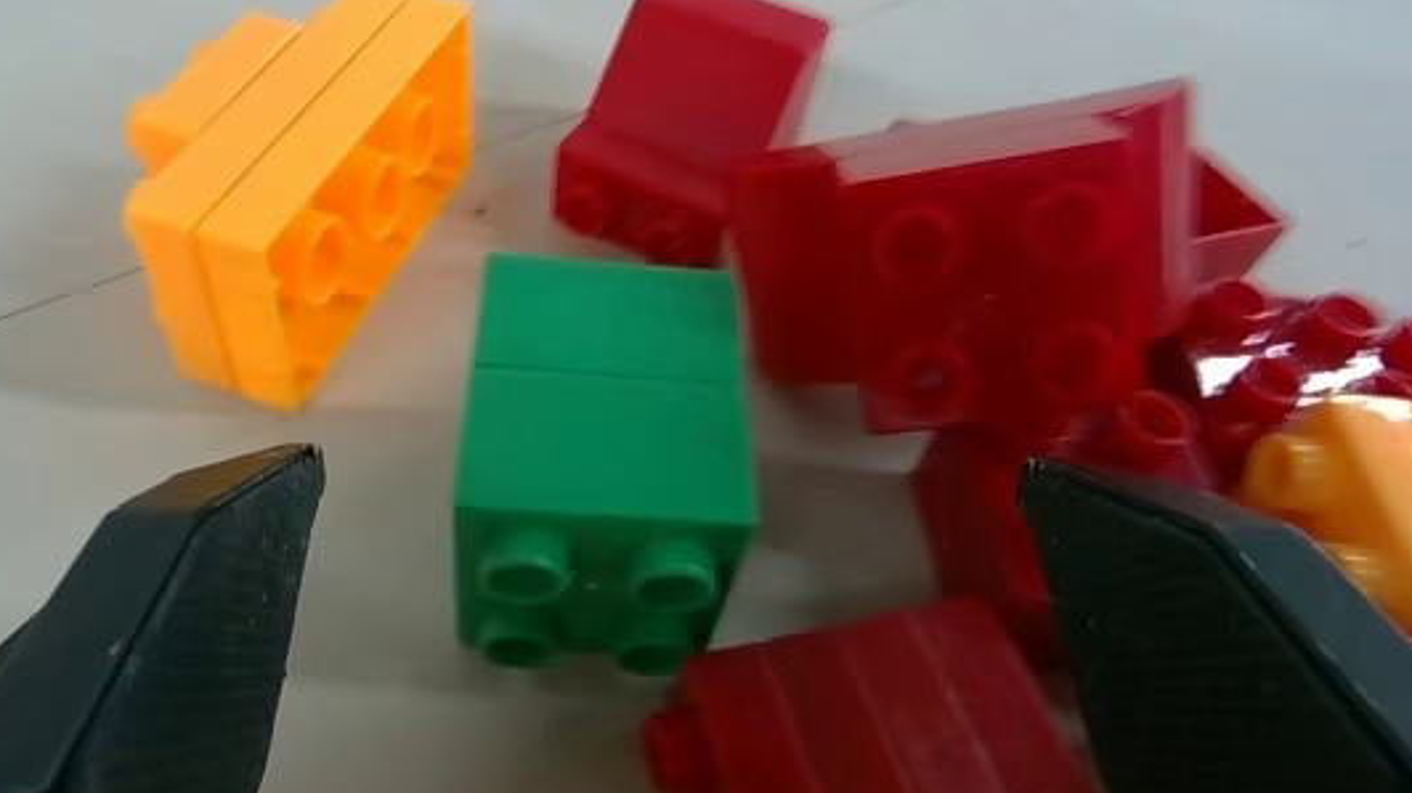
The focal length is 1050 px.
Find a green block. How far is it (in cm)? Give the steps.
Location: (606, 486)
Opposite edges: (461, 456), (755, 480)
Apparent size = √((755 - 461)² + (480 - 456)²) = 295 px
Real size ≈ 3.1 cm
Distance = focal length · real size / apparent size = 1050 · 3.1 / 295 = 11.0 cm
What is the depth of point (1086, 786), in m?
0.10
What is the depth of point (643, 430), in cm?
11.6
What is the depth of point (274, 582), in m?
0.09
